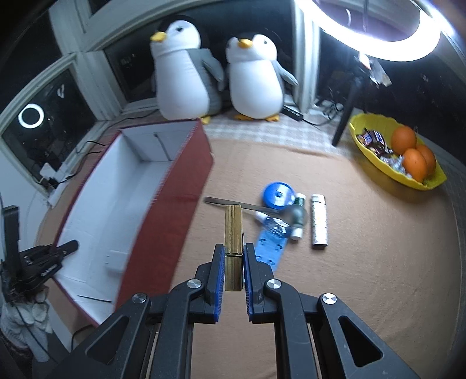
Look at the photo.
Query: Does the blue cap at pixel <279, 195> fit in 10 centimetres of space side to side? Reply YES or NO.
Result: YES
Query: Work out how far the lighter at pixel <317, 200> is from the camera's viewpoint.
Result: 25.9 centimetres
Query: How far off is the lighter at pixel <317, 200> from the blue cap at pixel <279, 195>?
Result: 6.3 centimetres
